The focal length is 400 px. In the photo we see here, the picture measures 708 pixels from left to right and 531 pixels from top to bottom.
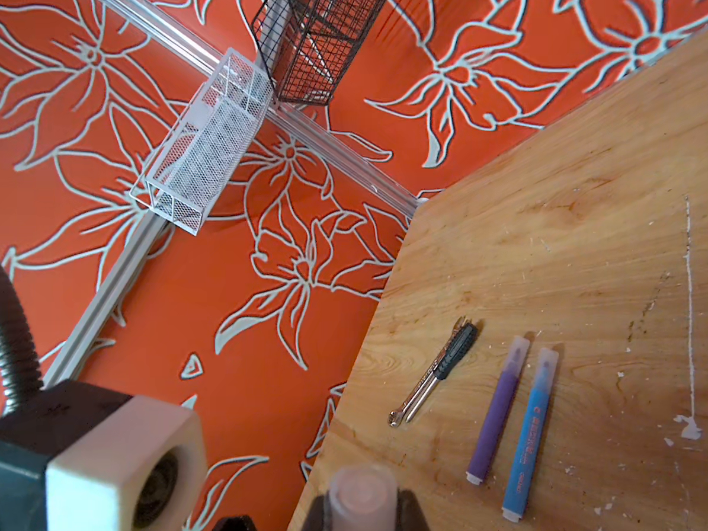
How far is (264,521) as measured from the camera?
0.688 meters

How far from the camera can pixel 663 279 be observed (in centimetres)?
29.3

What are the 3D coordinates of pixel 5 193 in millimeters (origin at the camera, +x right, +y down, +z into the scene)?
(-539, -103, 636)

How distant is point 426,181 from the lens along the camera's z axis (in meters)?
0.832

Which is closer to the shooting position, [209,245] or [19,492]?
[19,492]

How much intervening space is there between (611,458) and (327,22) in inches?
22.34

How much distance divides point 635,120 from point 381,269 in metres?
0.533

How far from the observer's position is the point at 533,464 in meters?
0.308

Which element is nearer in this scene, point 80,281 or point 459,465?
point 459,465

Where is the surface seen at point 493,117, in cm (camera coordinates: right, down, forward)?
(21.8, -21.4, 62.4)

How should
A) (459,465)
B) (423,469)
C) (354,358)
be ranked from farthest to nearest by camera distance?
(354,358), (423,469), (459,465)

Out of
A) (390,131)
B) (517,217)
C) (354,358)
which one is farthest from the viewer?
(354,358)

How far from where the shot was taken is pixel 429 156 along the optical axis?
763mm

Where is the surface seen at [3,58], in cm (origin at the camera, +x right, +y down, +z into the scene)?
(-56.2, -31.0, 66.9)

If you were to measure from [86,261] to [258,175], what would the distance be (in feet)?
1.063

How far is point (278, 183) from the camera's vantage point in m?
0.812

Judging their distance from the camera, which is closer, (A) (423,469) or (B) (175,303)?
(A) (423,469)

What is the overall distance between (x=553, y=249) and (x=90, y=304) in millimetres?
666

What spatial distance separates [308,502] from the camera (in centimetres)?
63.0

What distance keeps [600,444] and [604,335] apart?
82 mm

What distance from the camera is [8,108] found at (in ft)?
2.164

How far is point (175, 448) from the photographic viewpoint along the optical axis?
108 mm

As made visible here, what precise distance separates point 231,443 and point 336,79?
22.75 inches
